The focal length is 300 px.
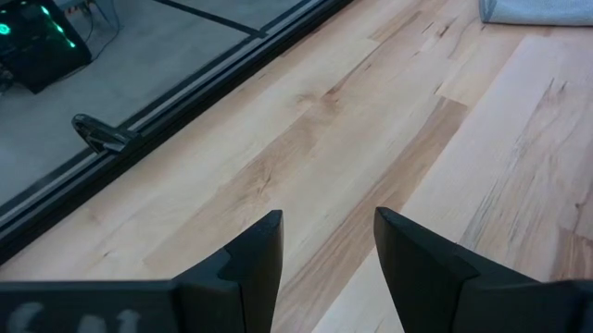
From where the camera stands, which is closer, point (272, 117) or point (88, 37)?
point (272, 117)

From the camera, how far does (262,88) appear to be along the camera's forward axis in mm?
339

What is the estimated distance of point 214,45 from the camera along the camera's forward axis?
2.07 m

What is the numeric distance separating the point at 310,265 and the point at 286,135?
129mm

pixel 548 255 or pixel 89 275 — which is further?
pixel 89 275

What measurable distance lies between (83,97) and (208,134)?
2.10 m

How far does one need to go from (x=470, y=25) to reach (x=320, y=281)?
1.172 ft

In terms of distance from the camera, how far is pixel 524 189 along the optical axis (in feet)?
0.73

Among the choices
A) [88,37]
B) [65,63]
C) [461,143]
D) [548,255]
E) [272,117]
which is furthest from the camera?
[88,37]

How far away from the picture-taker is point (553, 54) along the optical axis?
31.1 cm

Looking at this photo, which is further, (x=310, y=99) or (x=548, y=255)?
(x=310, y=99)

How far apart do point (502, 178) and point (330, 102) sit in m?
0.17

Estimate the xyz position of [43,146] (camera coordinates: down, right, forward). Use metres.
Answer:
(-0.130, -1.441, 1.668)

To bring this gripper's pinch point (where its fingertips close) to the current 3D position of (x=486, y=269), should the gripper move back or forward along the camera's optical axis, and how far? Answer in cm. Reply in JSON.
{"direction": "back", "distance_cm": 4.7}

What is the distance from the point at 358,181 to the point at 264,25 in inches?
86.31

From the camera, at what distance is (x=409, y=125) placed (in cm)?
27.7

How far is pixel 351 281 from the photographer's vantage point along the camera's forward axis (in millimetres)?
199

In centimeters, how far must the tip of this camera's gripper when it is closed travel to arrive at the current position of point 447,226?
14.3

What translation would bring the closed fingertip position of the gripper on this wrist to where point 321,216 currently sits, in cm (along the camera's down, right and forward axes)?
(1.7, 0.6, 12.2)

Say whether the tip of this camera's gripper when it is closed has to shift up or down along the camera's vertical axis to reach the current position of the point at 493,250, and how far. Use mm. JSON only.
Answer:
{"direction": "down", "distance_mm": 35}

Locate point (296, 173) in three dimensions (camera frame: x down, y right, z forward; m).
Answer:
(0.003, -0.003, 0.260)

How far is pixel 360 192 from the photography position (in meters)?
0.24

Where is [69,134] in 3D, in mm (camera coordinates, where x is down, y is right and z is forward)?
(-201, -1319, 1700)

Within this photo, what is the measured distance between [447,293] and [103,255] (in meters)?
0.26

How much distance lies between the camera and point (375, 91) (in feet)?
1.02

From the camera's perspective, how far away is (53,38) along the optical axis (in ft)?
6.50

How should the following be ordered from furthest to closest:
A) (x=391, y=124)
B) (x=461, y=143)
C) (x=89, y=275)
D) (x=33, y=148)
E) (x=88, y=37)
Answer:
(x=88, y=37), (x=33, y=148), (x=391, y=124), (x=461, y=143), (x=89, y=275)
